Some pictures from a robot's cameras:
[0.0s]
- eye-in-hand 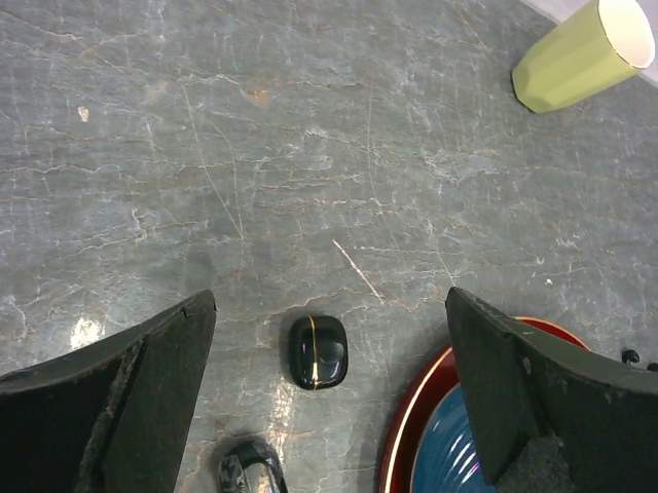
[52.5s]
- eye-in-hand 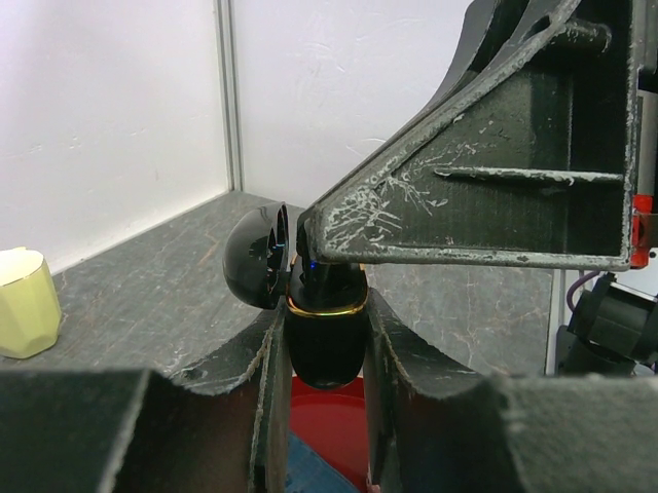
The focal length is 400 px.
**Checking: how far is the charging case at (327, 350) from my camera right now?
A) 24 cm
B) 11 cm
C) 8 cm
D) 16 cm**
B

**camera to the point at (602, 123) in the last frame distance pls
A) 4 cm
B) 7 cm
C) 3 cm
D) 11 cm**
D

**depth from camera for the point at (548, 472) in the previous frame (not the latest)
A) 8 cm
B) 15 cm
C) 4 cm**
A

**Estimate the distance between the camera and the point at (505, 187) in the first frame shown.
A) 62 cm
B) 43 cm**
B

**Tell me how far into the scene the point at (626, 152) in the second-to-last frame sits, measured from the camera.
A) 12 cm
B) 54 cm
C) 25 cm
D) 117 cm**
B

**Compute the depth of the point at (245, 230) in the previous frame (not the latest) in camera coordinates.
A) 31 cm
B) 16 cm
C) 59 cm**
A

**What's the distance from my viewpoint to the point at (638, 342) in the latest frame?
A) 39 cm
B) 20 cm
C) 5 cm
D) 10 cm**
A

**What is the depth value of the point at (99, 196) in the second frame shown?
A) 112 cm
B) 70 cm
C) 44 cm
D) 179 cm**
B

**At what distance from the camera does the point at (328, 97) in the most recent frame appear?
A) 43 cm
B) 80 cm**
B

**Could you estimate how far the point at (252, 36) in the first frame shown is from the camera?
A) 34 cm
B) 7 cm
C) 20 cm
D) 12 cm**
A

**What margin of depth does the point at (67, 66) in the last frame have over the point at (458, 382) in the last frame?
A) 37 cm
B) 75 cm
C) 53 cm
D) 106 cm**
C

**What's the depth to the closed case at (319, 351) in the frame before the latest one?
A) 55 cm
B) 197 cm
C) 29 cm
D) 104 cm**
C

